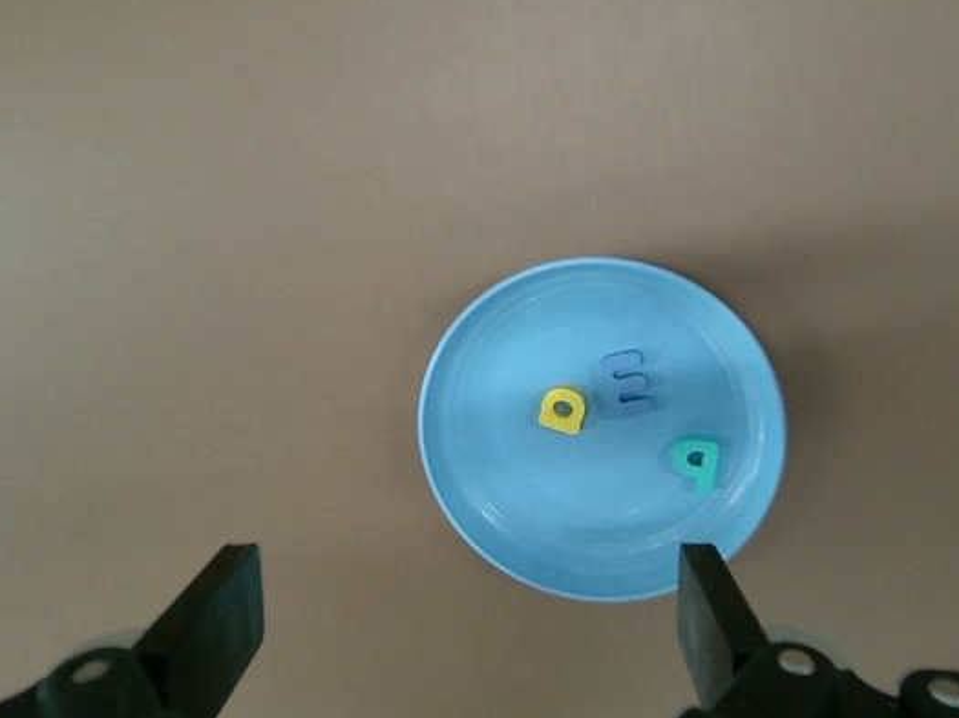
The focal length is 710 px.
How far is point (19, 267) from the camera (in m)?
0.44
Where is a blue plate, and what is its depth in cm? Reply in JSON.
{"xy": [587, 516], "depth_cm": 41.0}
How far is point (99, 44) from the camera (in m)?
0.40
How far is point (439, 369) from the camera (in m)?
0.39
